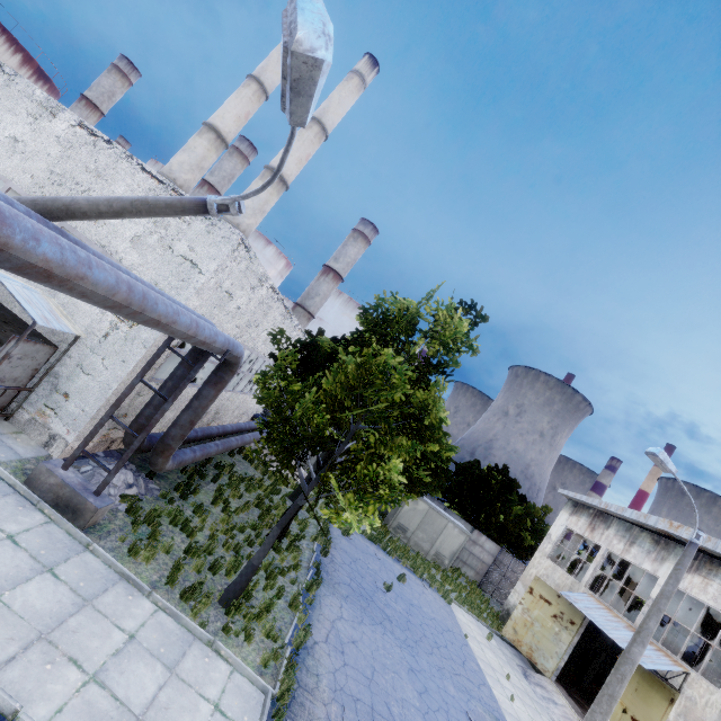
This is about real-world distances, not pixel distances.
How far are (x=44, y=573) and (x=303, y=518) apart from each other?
1220 cm

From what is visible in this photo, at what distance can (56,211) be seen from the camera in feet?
15.6

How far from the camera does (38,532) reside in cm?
735

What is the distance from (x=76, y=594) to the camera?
6.70 m

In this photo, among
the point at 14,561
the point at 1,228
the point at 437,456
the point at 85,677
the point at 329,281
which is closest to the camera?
the point at 1,228

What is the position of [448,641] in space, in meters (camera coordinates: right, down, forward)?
(3.94, 12.52, 16.06)

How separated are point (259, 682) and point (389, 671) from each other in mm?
5442

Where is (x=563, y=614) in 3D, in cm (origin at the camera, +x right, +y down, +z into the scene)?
(1132, 1414, 2006)

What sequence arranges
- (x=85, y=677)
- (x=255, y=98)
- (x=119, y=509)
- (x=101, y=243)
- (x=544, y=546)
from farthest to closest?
(x=255, y=98), (x=544, y=546), (x=101, y=243), (x=119, y=509), (x=85, y=677)

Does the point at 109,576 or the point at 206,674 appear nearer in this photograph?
the point at 206,674

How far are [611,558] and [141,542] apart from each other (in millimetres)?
30857

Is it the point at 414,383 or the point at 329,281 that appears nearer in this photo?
the point at 414,383

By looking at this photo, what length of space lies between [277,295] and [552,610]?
22.8 m

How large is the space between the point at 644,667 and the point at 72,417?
22.2m

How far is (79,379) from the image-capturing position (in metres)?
10.0

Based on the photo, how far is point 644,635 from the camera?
33.8ft

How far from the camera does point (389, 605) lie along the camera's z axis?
15320 mm

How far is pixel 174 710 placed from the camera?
6016 mm

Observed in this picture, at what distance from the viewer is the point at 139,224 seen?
10641 mm

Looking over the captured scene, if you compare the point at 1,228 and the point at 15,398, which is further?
the point at 15,398

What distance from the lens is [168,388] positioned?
10445 mm

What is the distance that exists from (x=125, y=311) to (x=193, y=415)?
5.81 m

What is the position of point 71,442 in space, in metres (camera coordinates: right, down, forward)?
(-7.86, 2.22, 9.80)
